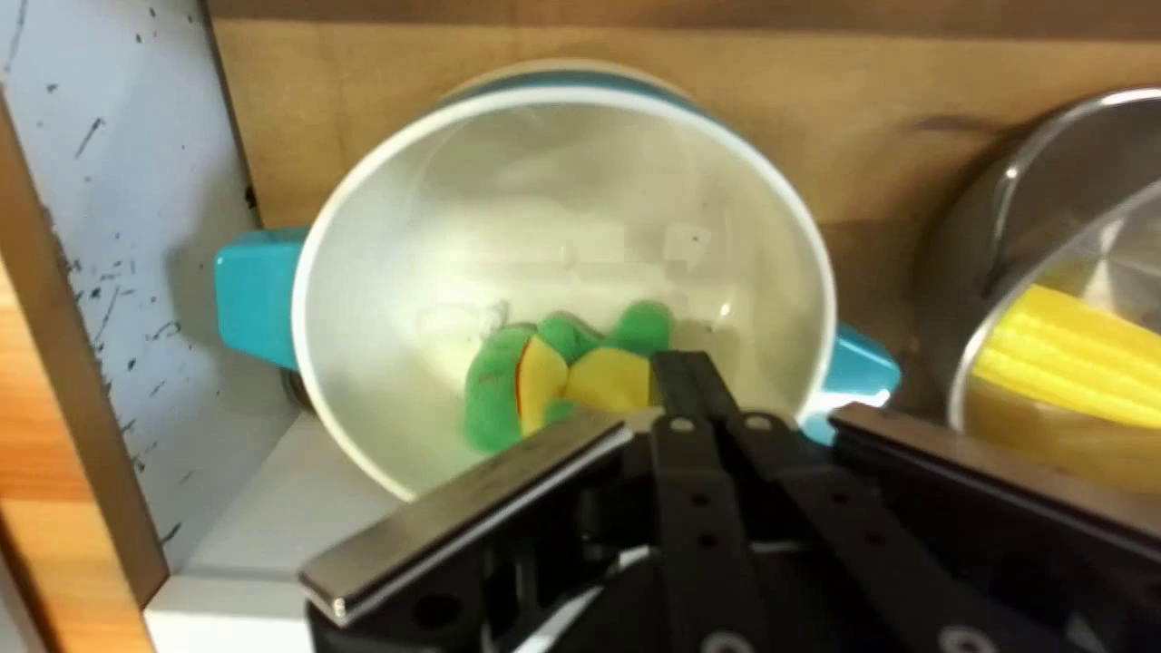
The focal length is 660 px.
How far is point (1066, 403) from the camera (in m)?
0.189
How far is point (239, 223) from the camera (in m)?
0.197
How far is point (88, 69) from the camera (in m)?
0.139
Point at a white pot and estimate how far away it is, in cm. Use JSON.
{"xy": [553, 209], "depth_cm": 19.3}
